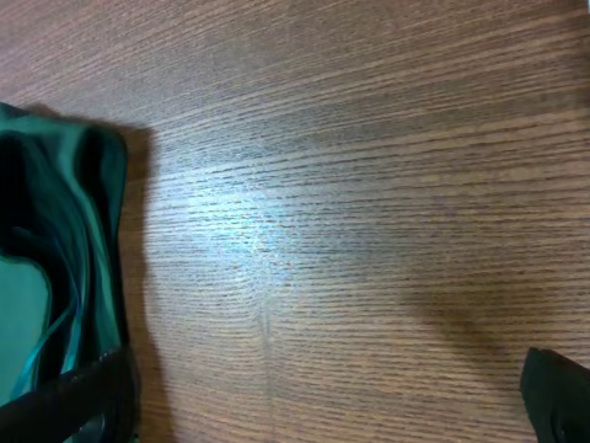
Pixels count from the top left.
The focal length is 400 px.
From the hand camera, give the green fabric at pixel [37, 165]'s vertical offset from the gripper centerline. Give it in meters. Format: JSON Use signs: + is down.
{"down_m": -0.018}
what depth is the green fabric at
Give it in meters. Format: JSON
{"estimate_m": 0.183}
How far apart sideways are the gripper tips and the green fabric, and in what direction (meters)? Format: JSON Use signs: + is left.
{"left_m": 0.141}
